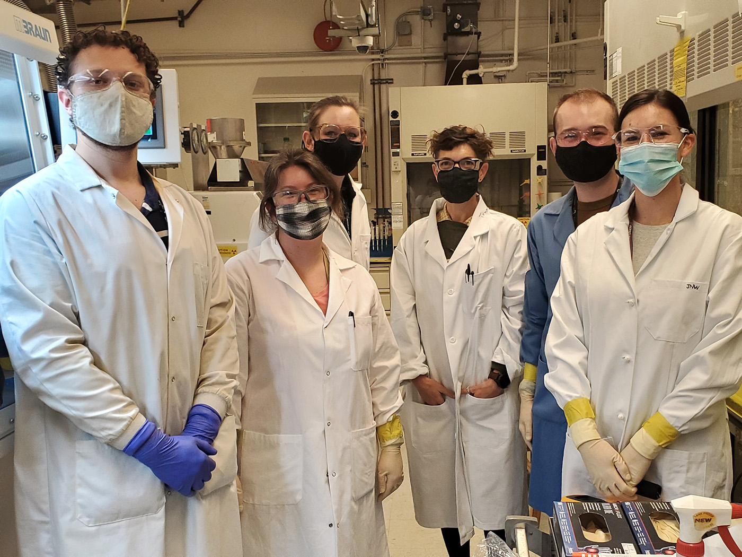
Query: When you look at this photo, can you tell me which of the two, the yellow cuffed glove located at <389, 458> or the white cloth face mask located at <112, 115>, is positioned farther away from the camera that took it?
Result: The yellow cuffed glove.
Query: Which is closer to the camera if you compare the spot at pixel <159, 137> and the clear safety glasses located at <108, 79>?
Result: The clear safety glasses located at <108, 79>.
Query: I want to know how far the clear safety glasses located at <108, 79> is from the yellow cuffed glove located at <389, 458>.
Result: 1.01 m.
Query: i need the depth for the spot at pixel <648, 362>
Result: 1.83 m.
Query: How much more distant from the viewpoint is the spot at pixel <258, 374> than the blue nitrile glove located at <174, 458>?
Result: 0.30 m.
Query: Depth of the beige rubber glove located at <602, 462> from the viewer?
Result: 1.81 m.
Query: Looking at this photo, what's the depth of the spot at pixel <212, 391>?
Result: 1.80 m.
